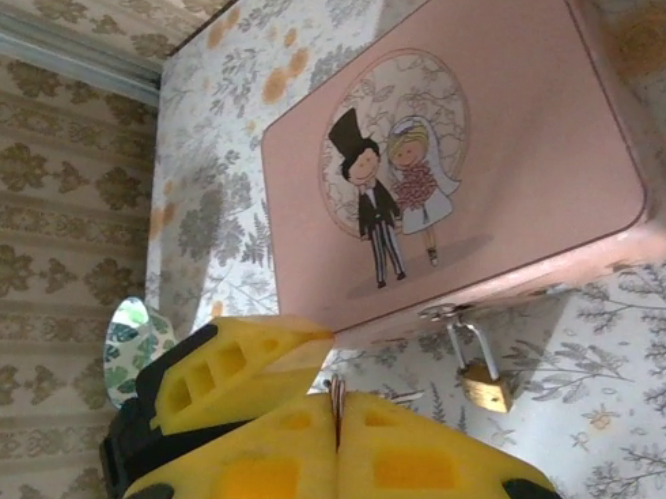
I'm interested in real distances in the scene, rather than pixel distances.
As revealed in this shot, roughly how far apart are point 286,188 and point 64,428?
0.523 m

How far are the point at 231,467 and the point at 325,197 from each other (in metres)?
0.290

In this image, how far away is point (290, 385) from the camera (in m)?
0.188

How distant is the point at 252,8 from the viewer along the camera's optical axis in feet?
2.060

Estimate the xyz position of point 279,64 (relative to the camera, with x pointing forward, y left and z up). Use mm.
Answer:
(569, 59, 202)

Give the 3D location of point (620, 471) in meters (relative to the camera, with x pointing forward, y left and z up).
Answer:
(0.286, -0.152, -0.117)

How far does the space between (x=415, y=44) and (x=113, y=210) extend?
61.1 cm

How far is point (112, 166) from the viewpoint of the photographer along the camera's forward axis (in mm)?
799

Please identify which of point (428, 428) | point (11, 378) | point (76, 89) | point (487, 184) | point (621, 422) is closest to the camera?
point (428, 428)

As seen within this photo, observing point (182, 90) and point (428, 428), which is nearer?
point (428, 428)

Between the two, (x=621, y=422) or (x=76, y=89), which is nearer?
(x=621, y=422)

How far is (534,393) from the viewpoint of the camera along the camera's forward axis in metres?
0.325

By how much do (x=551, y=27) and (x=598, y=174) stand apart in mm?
80

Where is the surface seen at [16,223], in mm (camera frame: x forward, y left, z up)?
(695, 419, 34)

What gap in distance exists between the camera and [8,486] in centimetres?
64.5

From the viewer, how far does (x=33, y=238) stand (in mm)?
707

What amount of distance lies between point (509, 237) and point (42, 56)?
2.416 ft

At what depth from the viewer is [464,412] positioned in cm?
35.7

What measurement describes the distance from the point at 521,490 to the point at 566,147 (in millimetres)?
211

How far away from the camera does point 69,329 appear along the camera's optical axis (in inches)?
28.41

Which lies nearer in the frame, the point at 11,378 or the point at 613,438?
the point at 613,438

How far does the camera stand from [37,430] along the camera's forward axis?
676mm

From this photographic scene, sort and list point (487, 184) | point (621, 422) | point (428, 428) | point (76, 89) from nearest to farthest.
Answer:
point (428, 428), point (487, 184), point (621, 422), point (76, 89)
